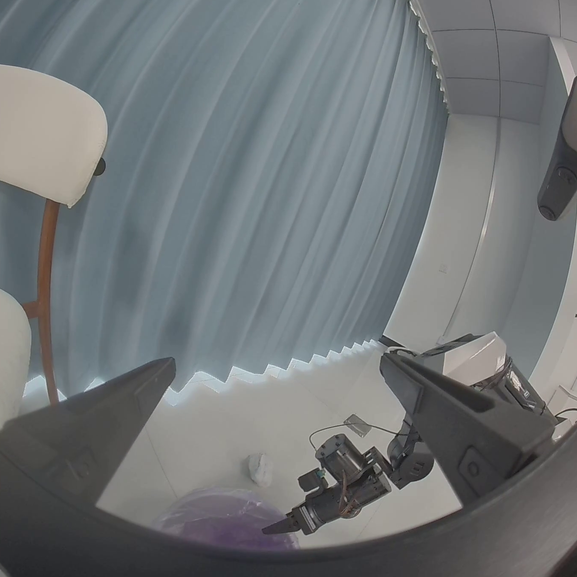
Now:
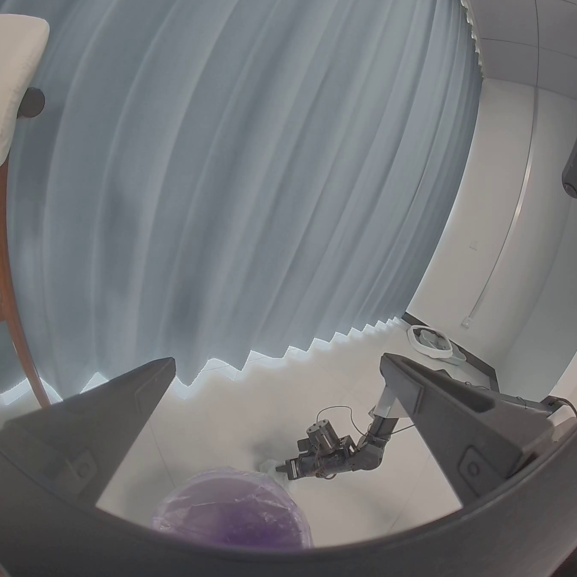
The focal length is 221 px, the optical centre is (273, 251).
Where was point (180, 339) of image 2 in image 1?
[172, 350]
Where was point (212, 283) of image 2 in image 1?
[201, 301]
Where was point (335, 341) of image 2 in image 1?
[314, 363]
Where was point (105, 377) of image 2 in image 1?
[104, 380]
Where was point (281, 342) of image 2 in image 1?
[261, 359]
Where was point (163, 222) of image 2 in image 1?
[165, 251]
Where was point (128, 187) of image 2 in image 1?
[142, 224]
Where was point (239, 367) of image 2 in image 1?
[223, 380]
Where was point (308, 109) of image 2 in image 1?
[279, 163]
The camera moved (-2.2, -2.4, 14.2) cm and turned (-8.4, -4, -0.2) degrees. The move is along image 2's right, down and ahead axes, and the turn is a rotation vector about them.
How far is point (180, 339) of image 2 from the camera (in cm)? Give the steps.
Match in image 1: (172, 350)
Lens distortion: too large to triangulate
Estimated depth ≈ 55.8 cm
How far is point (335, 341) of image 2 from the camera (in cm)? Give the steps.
Match in image 1: (314, 363)
Lens distortion: too large to triangulate
Estimated depth ≈ 124.0 cm
